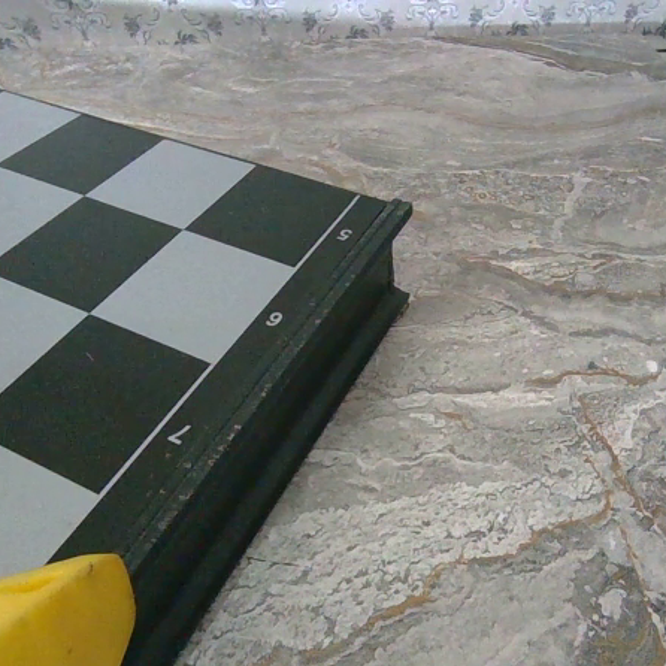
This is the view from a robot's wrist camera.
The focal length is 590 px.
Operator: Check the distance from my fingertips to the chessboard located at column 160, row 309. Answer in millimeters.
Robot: 106 millimeters
